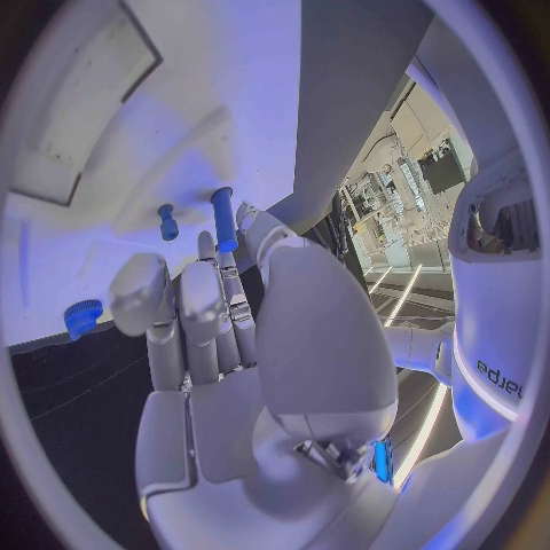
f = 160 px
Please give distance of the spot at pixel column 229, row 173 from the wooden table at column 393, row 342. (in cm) I can't spot any wooden table.
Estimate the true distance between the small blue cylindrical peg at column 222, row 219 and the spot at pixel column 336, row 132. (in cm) About 14.7 centimetres
